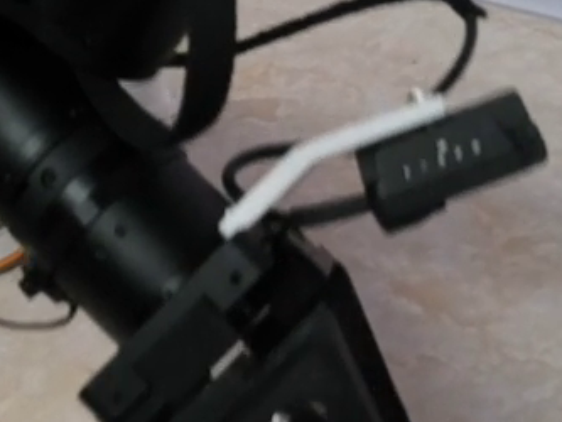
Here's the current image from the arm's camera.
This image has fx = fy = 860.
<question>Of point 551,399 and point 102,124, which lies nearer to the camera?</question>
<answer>point 102,124</answer>
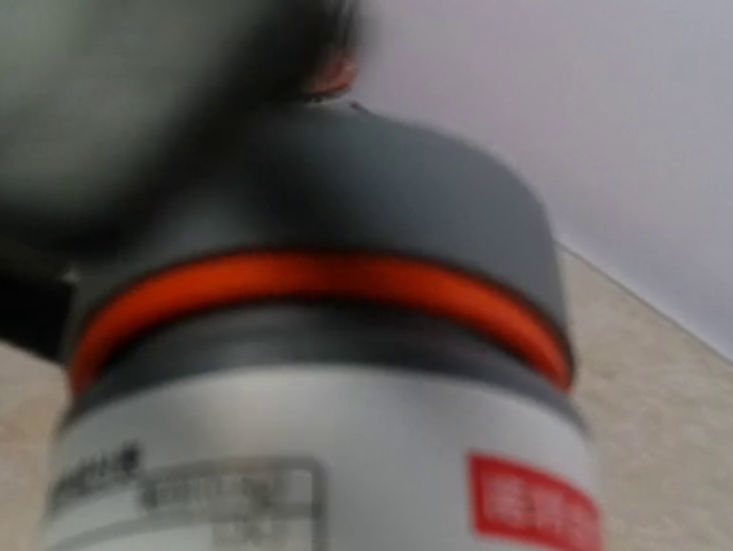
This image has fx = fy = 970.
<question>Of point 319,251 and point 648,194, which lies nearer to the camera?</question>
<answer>point 319,251</answer>
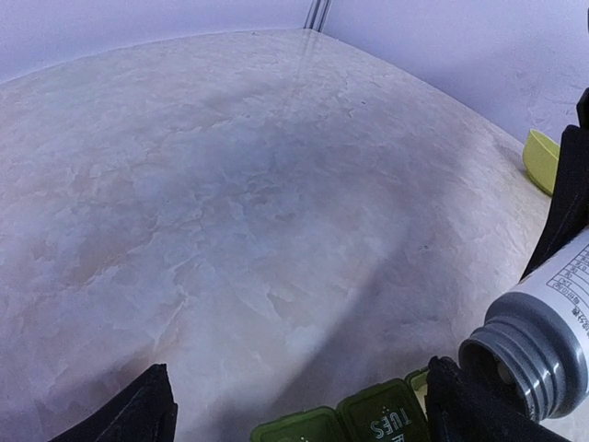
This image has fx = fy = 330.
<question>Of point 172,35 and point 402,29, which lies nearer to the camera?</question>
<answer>point 172,35</answer>
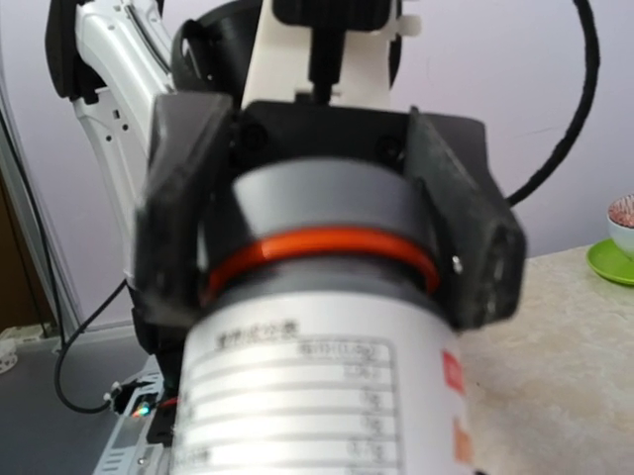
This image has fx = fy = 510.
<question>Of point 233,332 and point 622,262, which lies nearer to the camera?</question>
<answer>point 233,332</answer>
